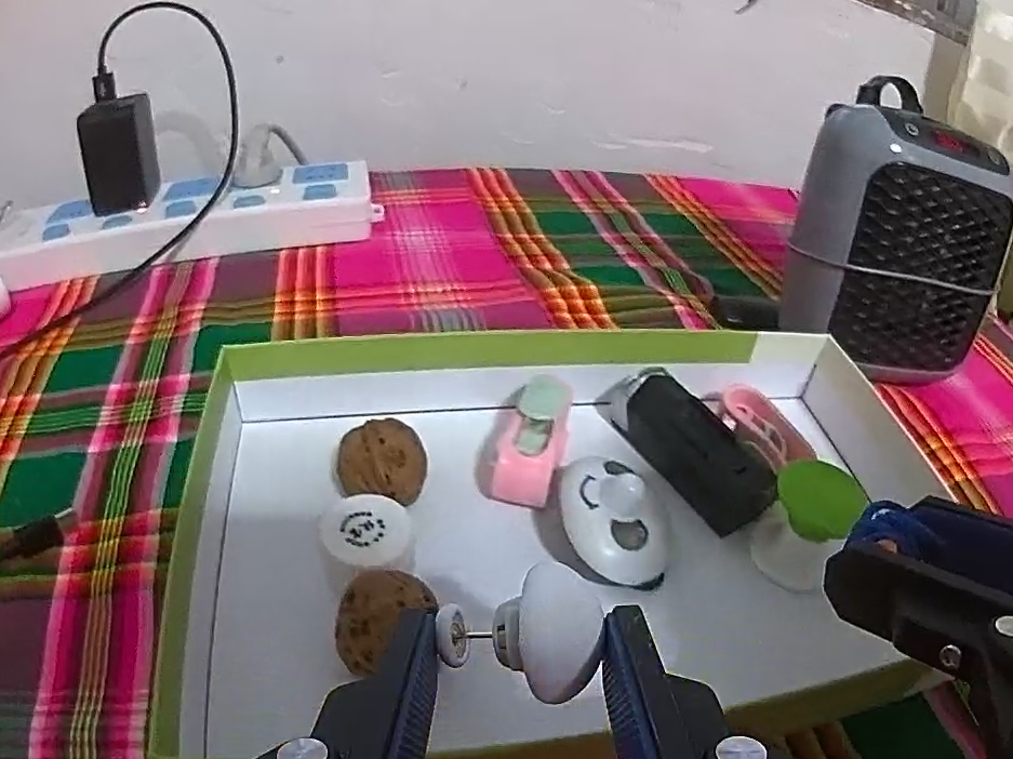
After swapping the positions of the white capped jar and the panda-faced dome in an editor, which side of the white capped jar is the panda-faced dome on, left or right? -> Left.
With focus locked on the panda-faced dome, does the pin sit behind the focus or in front of the focus? -> In front of the focus.
Rebuilding this photo as paper cutout layers, should the pink toy car be placed behind the pin? -> Yes.
With a barrier placed midway between the panda-faced dome and the white capped jar, which side of it in the image, right or left, would the arm reach to grab the panda-faced dome? -> Right.
If this image were projected onto a thin screen and watched from behind the screen, would the white power strip appear to the left or right of the pin? -> Right.
A vertical line sweeps across the photo from left to right. Which does it reach last, the pin or the white power strip? -> The pin.
